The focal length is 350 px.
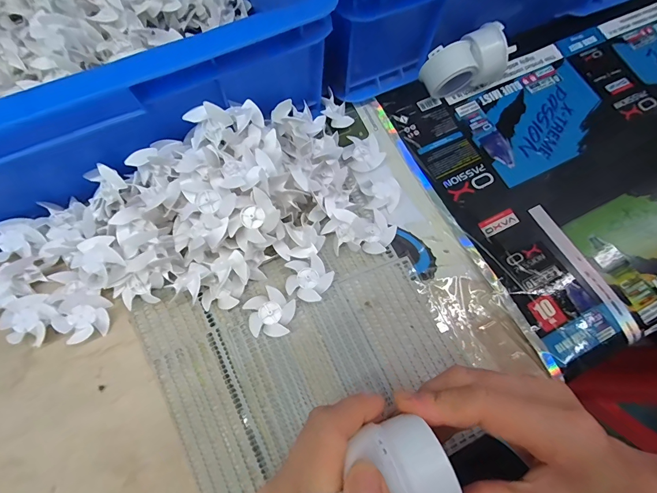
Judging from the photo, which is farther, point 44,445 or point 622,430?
point 622,430

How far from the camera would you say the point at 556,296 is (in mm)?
297

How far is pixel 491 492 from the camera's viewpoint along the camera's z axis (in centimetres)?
16.7

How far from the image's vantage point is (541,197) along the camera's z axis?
333 millimetres

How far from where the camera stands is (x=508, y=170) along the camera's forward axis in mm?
343

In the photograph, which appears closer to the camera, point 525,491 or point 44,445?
point 525,491

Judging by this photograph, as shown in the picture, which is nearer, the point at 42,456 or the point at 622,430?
the point at 42,456

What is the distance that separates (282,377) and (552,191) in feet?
0.989

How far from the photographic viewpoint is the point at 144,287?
11.29 inches

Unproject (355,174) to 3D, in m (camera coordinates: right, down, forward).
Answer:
(0.026, -0.069, 0.338)

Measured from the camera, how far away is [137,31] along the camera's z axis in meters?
0.322

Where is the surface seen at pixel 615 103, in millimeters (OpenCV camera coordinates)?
(309, -154, 377)

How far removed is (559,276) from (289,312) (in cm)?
23.4

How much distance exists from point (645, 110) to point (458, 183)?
23.4 cm

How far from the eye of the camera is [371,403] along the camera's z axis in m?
0.180

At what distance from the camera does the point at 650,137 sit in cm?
36.0

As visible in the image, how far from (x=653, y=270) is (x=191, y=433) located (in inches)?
16.10

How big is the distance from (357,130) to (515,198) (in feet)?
0.544

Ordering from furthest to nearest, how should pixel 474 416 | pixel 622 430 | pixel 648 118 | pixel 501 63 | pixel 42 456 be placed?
pixel 622 430, pixel 648 118, pixel 501 63, pixel 42 456, pixel 474 416

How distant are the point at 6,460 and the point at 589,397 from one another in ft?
3.390

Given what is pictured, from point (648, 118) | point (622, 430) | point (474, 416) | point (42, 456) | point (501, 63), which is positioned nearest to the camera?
point (474, 416)

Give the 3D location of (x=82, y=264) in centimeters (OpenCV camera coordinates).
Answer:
(-18.6, 1.4, 26.6)

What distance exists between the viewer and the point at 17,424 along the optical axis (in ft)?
0.851
